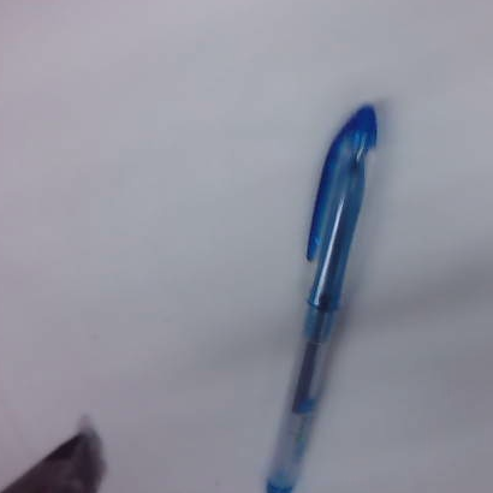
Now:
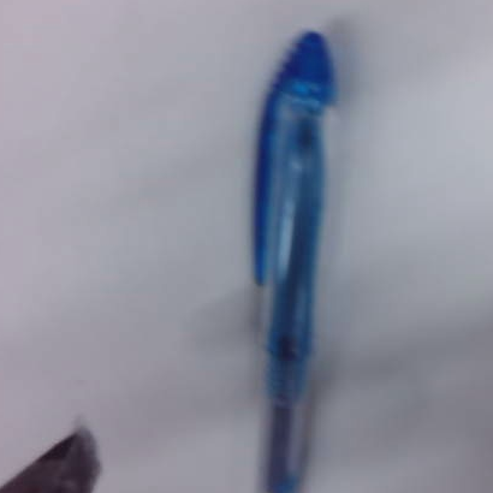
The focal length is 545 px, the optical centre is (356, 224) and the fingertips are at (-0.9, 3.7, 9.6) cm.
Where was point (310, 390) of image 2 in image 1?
[336, 328]
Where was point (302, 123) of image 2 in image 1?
[354, 157]
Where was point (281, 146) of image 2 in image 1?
[339, 169]
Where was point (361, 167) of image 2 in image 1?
[389, 189]
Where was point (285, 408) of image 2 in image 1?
[315, 344]
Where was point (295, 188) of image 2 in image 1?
[344, 196]
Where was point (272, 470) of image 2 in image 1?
[297, 394]
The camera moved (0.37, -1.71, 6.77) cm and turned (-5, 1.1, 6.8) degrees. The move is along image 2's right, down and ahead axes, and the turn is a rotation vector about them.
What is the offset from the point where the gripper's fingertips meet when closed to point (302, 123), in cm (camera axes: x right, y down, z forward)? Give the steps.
Same point in image 1: (354, 157)
Lens distortion: small
Corrected for the turn = (354, 157) rotated by (5, -1.1, -6.8) degrees = (333, 109)
Shift in x = 333 − 302 = 31 px
Pixels from centre = 333 − 356 = -23 px
Depth = (focal length × move right − pixels from centre × move ahead) ÷ shift = (545 × 0.37 − (-23) × 6.77) ÷ 31 = (201.65 − (-155.71)) ÷ 31 = 357.36 ÷ 31 = 11.5 cm
Right of the camera = (x − centre x) × depth ÷ focal length = (302 − 356) × 11.5 ÷ 545 = -1.1 cm
Down from the camera = (y − centre y) × depth ÷ focal length = (123 − 224) × 11.5 ÷ 545 = -2.1 cm
Offset = (right, down, depth) − fingertips = (-1.1, -2.1, 11.5) − (-0.9, 3.7, 9.6) = (-0.2, -5.8, 1.9) cm
Is that point where the fingertips would close? no
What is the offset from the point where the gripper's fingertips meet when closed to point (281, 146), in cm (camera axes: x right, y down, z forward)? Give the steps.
Same point in image 1: (339, 169)
Lens distortion: small
Corrected for the turn = (339, 169) rotated by (5, -1.1, -6.8) degrees = (319, 124)
Shift in x = 319 − 281 = 38 px
Pixels from centre = 319 − 356 = -37 px
Depth = (focal length × move right − pixels from centre × move ahead) ÷ shift = (545 × 0.37 − (-37) × 6.77) ÷ 38 = (201.65 − (-250.49)) ÷ 38 = 452.14 ÷ 38 = 11.9 cm
Right of the camera = (x − centre x) × depth ÷ focal length = (281 − 356) × 11.9 ÷ 545 = -1.6 cm
Down from the camera = (y − centre y) × depth ÷ focal length = (146 − 224) × 11.9 ÷ 545 = -1.7 cm
Offset = (right, down, depth) − fingertips = (-1.6, -1.7, 11.9) − (-0.9, 3.7, 9.6) = (-0.7, -5.4, 2.3) cm
Is that point where the fingertips would close? no
